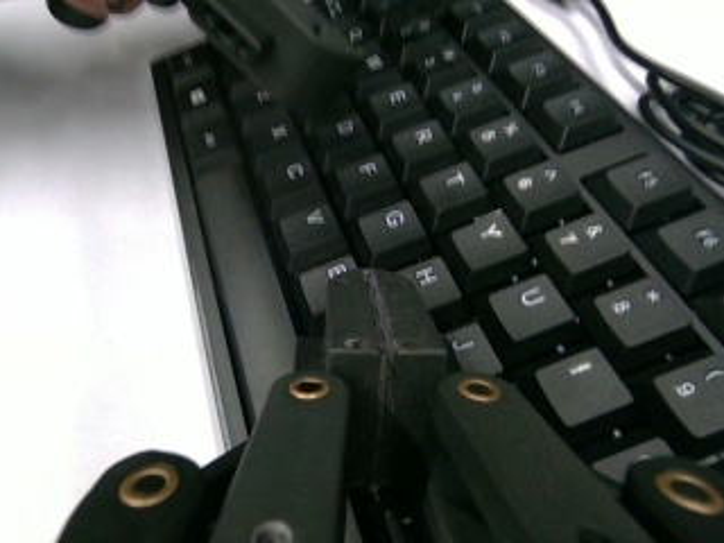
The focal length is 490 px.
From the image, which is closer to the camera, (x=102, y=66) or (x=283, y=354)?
(x=283, y=354)

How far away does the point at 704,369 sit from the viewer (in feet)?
0.327

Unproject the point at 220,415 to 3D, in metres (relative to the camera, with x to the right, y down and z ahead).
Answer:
(-0.036, 0.036, 0.120)

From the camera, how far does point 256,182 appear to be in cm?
14.7

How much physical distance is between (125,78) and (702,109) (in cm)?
21.4

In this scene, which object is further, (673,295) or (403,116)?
(403,116)

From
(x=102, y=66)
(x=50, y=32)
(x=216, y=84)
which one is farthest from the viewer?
(x=50, y=32)

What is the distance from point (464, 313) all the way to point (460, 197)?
0.032 meters

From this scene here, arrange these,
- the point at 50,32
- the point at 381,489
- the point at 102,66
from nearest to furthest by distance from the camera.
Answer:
the point at 381,489 < the point at 102,66 < the point at 50,32

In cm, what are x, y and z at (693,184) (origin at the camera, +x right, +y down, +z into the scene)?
(7.9, -2.1, 12.6)

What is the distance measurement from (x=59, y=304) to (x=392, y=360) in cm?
12.6

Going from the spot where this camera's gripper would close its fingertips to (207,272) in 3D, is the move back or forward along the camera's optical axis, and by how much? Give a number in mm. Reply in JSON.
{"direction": "forward", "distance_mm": 19}

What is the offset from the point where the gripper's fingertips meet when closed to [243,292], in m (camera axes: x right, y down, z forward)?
(-0.029, -0.003, 0.012)

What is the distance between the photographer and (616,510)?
0.050 metres

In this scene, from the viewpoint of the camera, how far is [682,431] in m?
0.095

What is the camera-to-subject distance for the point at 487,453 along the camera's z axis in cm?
5.8

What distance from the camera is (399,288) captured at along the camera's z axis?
9.1 cm

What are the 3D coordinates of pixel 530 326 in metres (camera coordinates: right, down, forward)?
(0.036, 0.012, 0.109)

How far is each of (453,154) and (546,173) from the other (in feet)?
0.081

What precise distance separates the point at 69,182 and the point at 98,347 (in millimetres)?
77

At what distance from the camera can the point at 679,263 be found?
11.2 cm

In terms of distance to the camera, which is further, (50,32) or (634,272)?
(50,32)

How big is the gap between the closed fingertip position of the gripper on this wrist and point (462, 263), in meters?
0.028

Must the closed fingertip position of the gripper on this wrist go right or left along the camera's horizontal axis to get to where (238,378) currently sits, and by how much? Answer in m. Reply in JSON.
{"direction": "left", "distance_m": 0.028}

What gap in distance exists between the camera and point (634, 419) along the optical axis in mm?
99

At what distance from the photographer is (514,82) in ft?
0.486

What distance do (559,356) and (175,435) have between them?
0.308ft
